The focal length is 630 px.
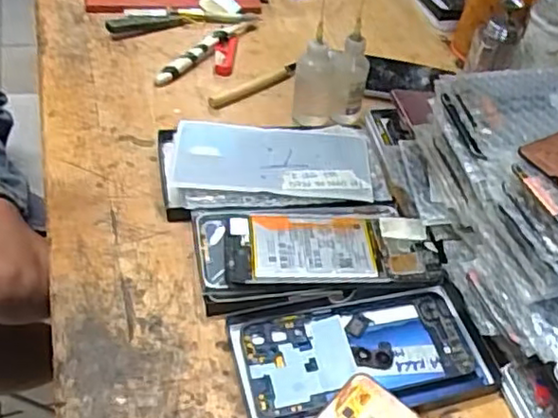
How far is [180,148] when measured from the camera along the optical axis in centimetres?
54.5

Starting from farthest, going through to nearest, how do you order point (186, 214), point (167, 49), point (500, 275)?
point (167, 49), point (186, 214), point (500, 275)

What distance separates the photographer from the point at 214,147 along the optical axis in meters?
0.55

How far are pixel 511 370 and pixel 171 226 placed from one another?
0.925 ft

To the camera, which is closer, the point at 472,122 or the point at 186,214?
the point at 472,122

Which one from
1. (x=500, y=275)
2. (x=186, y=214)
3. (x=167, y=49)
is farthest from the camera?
(x=167, y=49)

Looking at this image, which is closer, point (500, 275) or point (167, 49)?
point (500, 275)

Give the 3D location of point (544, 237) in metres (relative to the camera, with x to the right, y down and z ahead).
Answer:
(0.166, 0.018, 0.372)

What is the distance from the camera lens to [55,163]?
0.56 meters

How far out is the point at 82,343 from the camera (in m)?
0.44

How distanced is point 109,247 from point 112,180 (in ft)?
0.24

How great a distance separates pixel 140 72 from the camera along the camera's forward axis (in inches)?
25.97

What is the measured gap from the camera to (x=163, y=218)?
0.53m

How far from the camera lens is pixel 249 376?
0.42m

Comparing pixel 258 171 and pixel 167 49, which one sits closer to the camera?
pixel 258 171

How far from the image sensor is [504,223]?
16.43 inches

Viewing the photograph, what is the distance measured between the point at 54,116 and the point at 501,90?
0.39 metres

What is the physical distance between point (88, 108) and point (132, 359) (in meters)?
0.27

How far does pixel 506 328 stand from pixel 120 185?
32.8 centimetres

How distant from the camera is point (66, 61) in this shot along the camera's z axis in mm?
657

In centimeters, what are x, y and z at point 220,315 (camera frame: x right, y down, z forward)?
(-3.9, 7.5, 45.8)

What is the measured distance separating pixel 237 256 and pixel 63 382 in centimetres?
13.5

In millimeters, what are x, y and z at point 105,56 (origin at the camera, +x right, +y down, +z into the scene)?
(-167, -152, 677)
